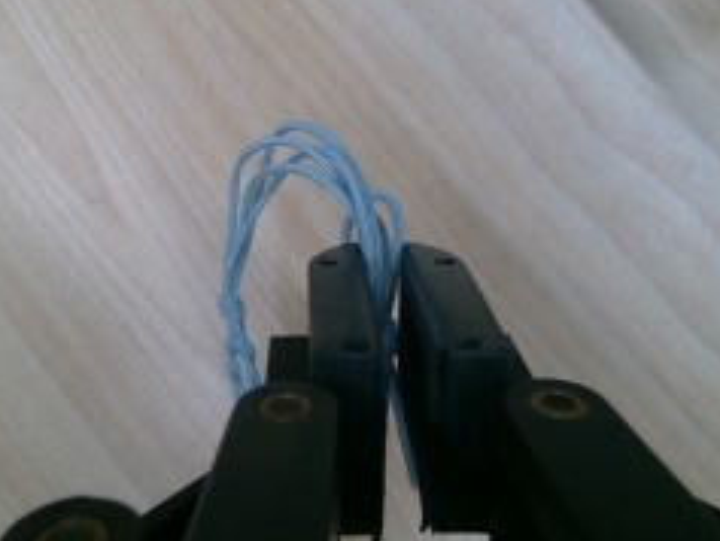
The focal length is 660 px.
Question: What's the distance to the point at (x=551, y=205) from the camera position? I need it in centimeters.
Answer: The camera is 16.2 centimeters from the point at (x=551, y=205).

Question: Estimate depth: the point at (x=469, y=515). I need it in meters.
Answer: Depth: 0.077 meters.

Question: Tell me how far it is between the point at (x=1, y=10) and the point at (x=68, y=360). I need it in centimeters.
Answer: Approximately 9.0 centimeters.

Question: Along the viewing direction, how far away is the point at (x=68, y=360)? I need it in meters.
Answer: Approximately 0.164 meters.

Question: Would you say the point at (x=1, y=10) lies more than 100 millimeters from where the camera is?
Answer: Yes

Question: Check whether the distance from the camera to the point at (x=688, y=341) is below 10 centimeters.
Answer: No

